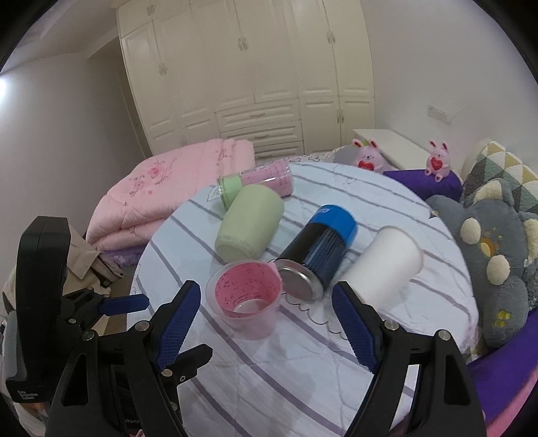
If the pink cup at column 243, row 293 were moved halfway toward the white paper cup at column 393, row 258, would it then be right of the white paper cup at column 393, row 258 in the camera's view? no
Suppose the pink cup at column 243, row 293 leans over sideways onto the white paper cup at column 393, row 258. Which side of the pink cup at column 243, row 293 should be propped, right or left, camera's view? right
